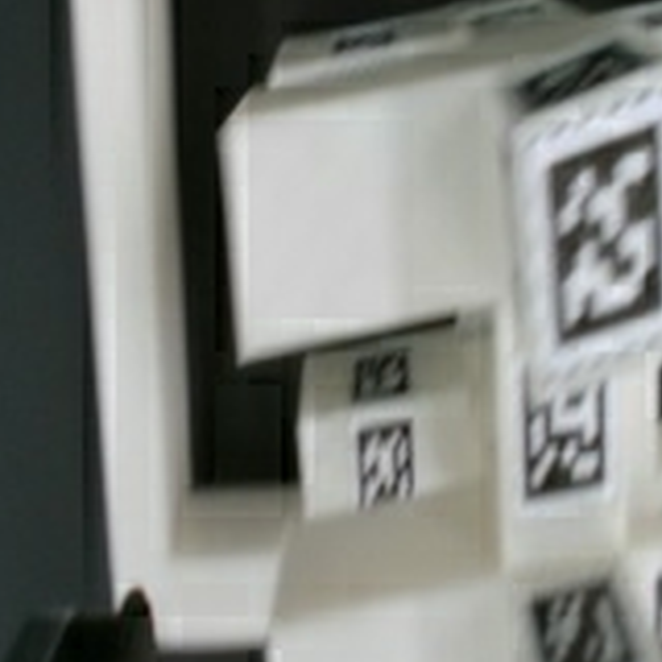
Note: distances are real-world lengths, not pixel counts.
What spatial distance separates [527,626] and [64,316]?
192 mm

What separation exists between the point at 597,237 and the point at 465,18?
0.11m

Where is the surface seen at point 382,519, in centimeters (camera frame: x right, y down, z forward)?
(1.5, 3.1, 18.8)

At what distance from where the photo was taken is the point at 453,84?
140 mm

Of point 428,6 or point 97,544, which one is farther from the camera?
point 97,544

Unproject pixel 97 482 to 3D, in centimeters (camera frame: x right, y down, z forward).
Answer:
(-9.4, 3.4, 27.6)

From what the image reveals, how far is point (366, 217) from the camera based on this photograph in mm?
146

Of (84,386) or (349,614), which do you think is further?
(84,386)

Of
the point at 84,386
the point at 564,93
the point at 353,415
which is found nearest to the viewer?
the point at 564,93

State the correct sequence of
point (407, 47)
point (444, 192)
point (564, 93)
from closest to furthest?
point (564, 93) → point (444, 192) → point (407, 47)

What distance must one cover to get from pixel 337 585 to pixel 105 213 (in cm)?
10.9

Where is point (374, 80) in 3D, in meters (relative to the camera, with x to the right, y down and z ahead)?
(0.010, -0.032, 0.148)

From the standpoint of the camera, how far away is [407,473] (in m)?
0.23

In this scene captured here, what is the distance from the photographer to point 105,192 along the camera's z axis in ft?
0.73

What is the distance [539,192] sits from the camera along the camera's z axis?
4.51 inches

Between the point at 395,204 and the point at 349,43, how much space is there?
0.09 metres

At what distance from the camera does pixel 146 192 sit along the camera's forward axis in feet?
0.73

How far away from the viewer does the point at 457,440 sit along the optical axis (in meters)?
0.23

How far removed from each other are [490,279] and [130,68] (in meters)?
0.13

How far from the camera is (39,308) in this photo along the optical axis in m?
0.26

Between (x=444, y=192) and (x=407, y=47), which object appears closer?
(x=444, y=192)

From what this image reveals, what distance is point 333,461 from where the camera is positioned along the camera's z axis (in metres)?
0.23

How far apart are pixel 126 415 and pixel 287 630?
0.10m
